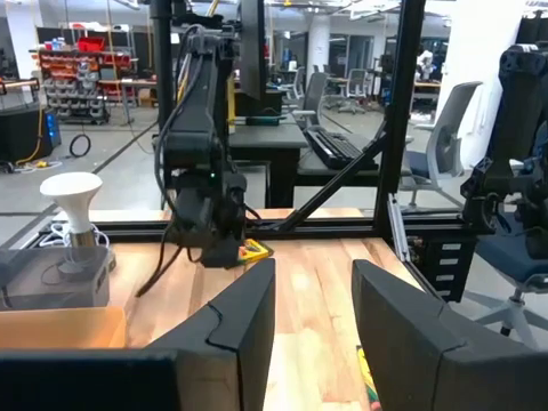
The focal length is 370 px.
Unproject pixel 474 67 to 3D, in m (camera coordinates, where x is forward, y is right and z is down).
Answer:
(3.594, 1.976, -1.356)

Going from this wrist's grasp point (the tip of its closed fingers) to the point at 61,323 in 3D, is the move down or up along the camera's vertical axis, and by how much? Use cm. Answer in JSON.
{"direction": "down", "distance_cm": 12.8}

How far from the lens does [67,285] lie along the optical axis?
544mm

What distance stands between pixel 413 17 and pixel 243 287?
2.277ft

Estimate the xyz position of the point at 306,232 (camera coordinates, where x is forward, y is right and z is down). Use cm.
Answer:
(81.6, 7.2, 5.9)

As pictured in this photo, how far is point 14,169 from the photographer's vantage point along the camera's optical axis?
405.9 centimetres

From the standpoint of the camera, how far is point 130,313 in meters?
0.565

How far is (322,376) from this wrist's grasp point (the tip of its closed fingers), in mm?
404

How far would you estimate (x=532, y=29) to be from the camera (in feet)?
11.490

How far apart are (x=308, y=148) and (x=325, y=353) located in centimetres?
91.7

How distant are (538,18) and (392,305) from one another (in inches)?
180.35

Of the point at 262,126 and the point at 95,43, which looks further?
the point at 95,43

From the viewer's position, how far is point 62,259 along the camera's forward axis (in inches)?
23.41

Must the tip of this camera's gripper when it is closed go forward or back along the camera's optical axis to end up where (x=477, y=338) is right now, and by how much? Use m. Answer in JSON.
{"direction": "back", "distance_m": 0.048}

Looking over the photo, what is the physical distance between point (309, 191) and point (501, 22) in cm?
348.5

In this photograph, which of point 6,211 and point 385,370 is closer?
point 385,370

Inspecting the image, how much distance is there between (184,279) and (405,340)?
24.54 inches

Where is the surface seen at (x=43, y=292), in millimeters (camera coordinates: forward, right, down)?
(534, -331, 126)

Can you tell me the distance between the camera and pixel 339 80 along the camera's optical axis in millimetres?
4812

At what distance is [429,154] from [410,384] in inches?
102.45

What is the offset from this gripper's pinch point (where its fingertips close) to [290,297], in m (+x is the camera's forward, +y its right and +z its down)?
(0.503, 0.016, 0.132)

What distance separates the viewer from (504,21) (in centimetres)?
342.3

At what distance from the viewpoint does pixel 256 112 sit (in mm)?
1288

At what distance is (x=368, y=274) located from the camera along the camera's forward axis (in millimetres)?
93

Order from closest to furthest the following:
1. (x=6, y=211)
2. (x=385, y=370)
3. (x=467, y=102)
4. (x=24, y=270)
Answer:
(x=385, y=370), (x=24, y=270), (x=467, y=102), (x=6, y=211)

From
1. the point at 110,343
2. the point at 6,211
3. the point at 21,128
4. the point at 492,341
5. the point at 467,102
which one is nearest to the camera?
the point at 492,341

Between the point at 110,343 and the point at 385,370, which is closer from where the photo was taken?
the point at 385,370
